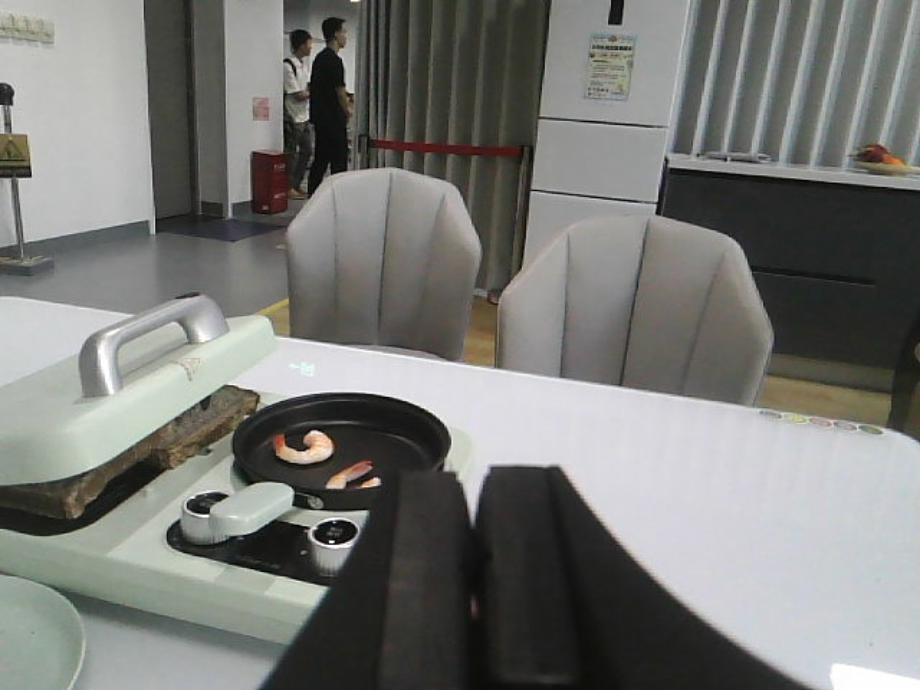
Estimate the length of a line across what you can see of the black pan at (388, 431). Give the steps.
Real size ≈ 15.7 cm
Edges: (233, 451), (447, 451)
Apparent size = 447 − 233 = 214 px
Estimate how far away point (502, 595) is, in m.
0.08
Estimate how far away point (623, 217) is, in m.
1.39
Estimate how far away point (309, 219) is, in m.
1.76
